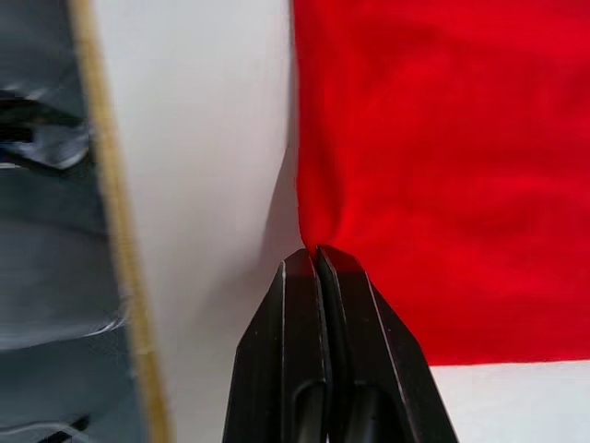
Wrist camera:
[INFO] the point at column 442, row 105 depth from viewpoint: 0.130 metres
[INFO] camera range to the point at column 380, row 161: 0.118 metres
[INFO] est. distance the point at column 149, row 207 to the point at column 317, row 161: 0.054 metres
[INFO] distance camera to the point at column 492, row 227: 0.125 metres
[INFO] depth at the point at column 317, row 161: 0.113 metres
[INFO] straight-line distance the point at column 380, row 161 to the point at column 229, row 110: 0.053 metres
